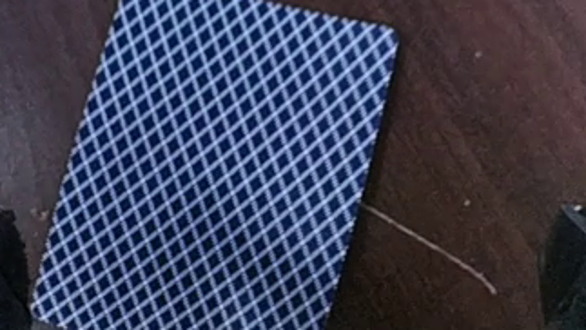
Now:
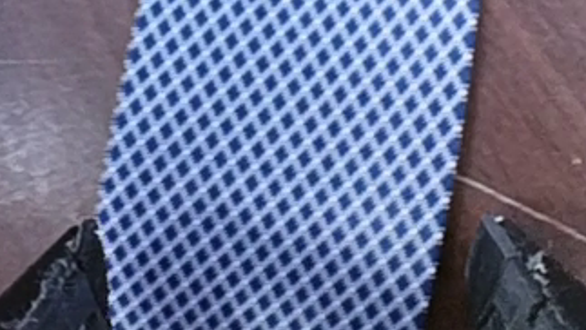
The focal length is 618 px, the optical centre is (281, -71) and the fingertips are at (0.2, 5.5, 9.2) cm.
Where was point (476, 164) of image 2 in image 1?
[379, 196]
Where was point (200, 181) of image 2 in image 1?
[146, 190]
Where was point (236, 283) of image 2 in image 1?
[170, 279]
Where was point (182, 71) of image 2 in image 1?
[139, 96]
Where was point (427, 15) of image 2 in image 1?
[350, 69]
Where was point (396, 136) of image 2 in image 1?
[314, 167]
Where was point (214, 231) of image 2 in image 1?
[155, 232]
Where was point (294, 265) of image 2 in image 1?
[220, 268]
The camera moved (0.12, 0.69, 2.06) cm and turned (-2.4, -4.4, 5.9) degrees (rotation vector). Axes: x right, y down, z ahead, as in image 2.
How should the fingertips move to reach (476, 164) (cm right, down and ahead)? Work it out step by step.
In image 1: (379, 196)
Lens distortion: too large to triangulate
Estimated depth ≈ 10.0 cm
Right of the camera ≈ 3.5 cm
Down from the camera ≈ 4.1 cm
From the fingertips = (right, down, depth) − fingertips = (3.5, 4.1, 10.0) − (0.2, 5.5, 9.2) = (3.3, -1.4, 0.8) cm
Is that point where the fingertips would close? maybe
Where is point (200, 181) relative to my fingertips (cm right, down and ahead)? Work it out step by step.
In image 1: (146, 190)
Lens distortion: too large to triangulate
Estimated depth ≈ 10.5 cm
Right of the camera ≈ -1.5 cm
Down from the camera ≈ 4.6 cm
From the fingertips = (right, down, depth) − fingertips = (-1.5, 4.6, 10.5) − (0.2, 5.5, 9.2) = (-1.7, -0.9, 1.3) cm
Is that point where the fingertips would close? no
